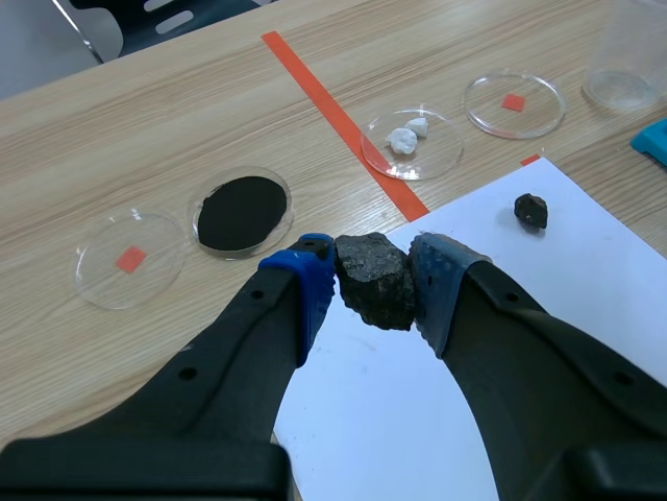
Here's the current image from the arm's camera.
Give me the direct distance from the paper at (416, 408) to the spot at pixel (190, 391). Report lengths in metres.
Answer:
0.211 m.
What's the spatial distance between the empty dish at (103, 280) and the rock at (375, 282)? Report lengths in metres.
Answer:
0.280 m.
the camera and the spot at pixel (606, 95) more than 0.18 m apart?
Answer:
Yes.
